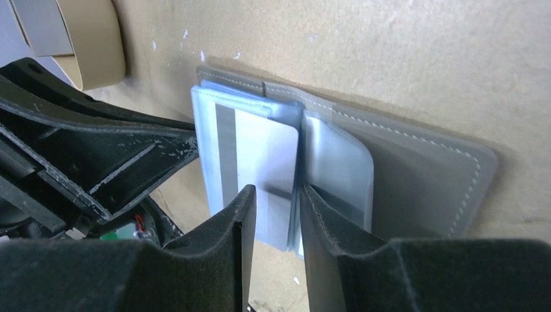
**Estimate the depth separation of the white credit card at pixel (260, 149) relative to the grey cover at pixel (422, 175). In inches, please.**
~1.7 in.

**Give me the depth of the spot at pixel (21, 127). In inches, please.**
~5.8 in.

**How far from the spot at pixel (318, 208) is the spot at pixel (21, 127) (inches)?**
~6.3 in.

